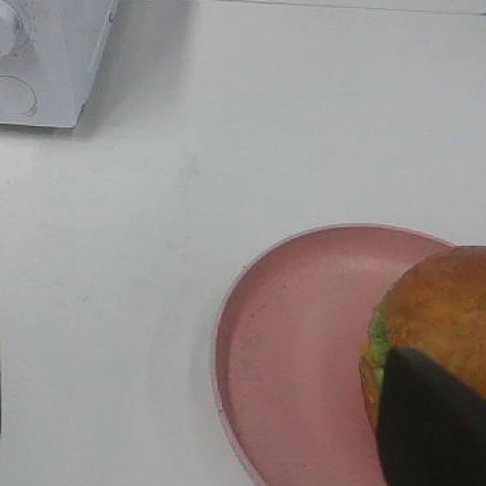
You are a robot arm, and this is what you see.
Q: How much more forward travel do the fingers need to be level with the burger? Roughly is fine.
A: Around 17 centimeters to go.
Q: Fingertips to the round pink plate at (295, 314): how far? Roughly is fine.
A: 31 centimeters.
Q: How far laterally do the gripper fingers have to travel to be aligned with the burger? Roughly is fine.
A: Close to 14 centimeters right.
